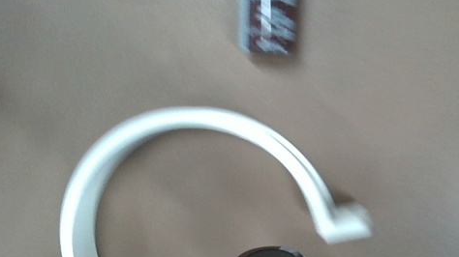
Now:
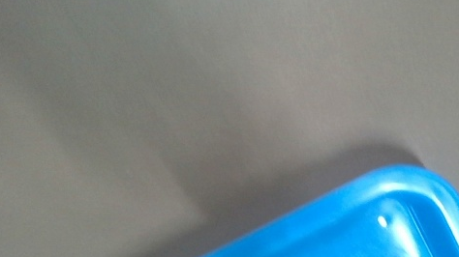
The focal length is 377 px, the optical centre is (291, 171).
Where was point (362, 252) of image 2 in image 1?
out of view
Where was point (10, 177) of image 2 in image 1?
out of view
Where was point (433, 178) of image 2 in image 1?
out of view
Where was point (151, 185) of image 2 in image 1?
out of view
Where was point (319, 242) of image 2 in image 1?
out of view
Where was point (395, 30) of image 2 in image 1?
out of view
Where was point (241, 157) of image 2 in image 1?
out of view
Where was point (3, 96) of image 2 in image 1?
out of view
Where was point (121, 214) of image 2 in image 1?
out of view
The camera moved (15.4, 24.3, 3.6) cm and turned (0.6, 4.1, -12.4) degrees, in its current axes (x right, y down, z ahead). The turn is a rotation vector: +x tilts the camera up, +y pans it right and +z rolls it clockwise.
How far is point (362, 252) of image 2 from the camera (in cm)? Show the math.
In image 1: out of view, so can't triangulate
Depth ≈ 23.0 cm
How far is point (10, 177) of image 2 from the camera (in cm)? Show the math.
In image 1: out of view, so can't triangulate
Depth ≈ 23.2 cm
